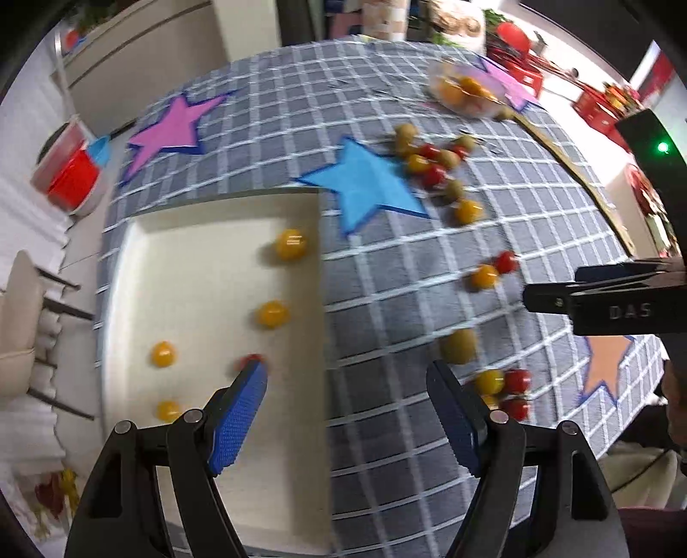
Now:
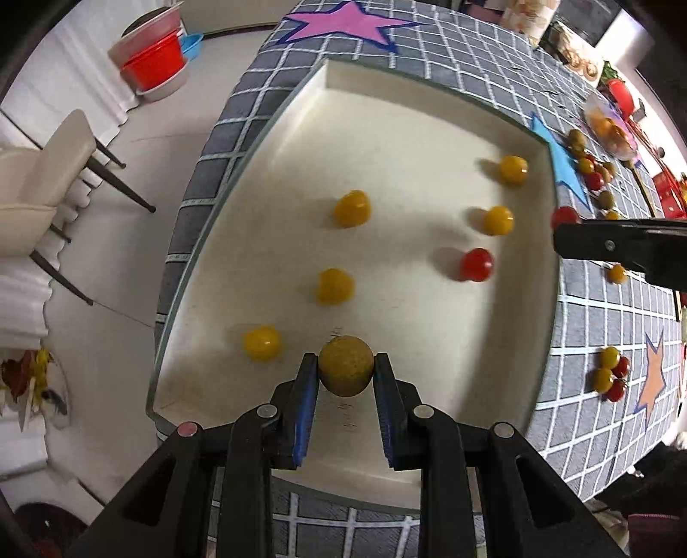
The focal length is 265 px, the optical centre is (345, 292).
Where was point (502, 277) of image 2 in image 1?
[290, 367]
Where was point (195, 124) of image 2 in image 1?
hidden
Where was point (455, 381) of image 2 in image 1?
[271, 459]
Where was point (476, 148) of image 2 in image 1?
[258, 236]
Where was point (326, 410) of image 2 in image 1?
hidden
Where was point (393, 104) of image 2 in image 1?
[189, 226]
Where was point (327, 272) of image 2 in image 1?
[158, 404]
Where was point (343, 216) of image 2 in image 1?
[157, 363]
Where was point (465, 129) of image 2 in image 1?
[249, 219]
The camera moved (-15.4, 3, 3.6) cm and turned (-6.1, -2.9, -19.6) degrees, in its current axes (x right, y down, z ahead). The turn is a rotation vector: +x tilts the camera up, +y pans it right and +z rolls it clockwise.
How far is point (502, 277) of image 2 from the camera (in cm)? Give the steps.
Match in image 1: (290, 367)
Lens distortion: too large to triangulate
Depth by eye ≈ 16.3 cm
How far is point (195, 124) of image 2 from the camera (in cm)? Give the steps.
Match in image 1: hidden, so can't triangulate
Depth by eye ≈ 82.3 cm
